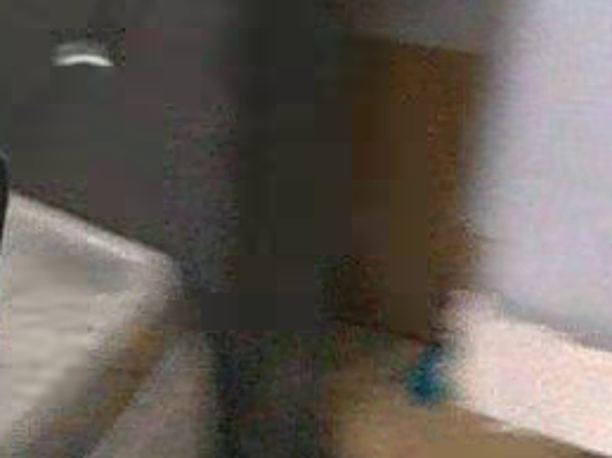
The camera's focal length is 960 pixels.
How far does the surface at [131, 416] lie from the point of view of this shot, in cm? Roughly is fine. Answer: 66 cm
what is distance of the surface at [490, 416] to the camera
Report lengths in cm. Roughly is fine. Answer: 99 cm
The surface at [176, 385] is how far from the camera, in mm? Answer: 704 mm
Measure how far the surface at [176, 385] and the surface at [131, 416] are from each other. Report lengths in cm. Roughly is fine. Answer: 5 cm
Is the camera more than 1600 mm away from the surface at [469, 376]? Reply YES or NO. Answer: NO
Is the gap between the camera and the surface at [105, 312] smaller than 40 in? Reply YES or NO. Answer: YES
